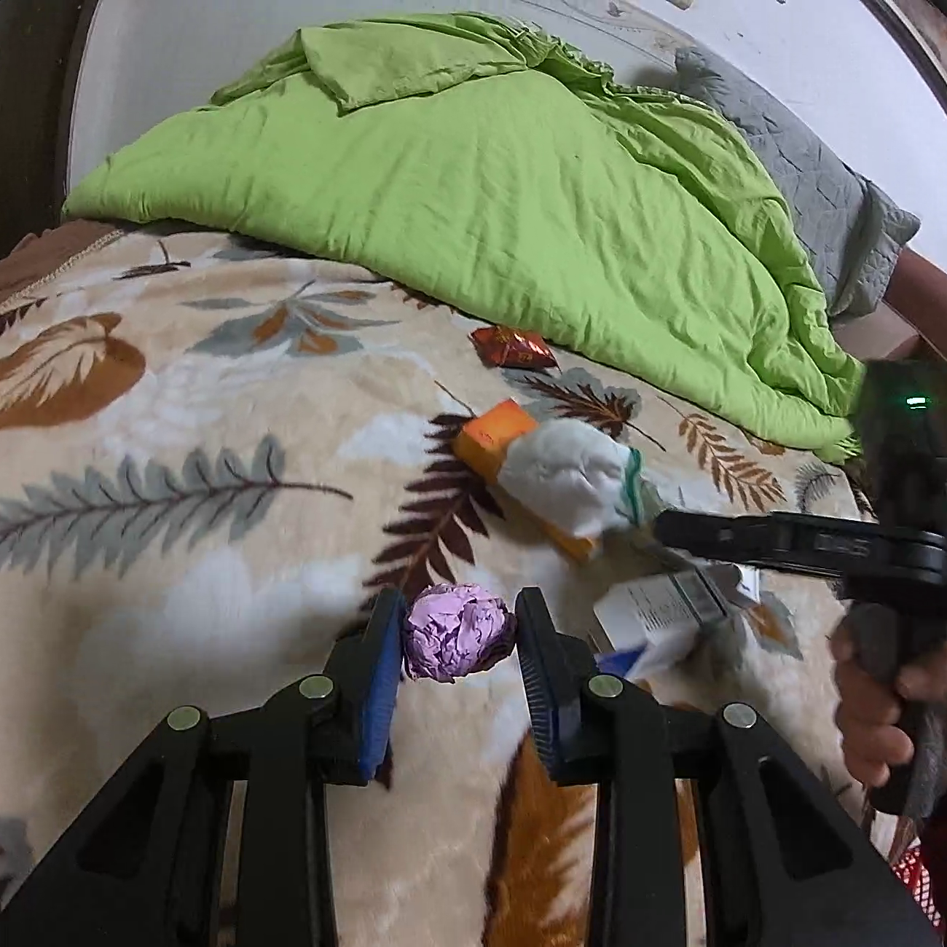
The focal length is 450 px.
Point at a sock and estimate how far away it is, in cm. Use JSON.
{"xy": [574, 473], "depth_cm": 19.2}
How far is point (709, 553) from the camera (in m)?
0.180
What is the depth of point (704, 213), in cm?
51.0
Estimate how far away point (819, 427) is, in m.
0.518
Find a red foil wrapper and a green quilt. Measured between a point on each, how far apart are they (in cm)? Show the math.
Red foil wrapper: pixel (512, 345), depth ≈ 36.0 cm
Green quilt: pixel (501, 167), depth ≈ 39.2 cm
Offset in the image plane ≈ 22.5 cm
Depth offset = 39.2 − 36.0 = 3.2 cm
Distance = √(offset in the image plane² + depth offset²) = √(22.5² + 3.2²) = 22.7 cm
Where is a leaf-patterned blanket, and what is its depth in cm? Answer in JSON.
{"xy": [100, 524], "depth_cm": 15.4}
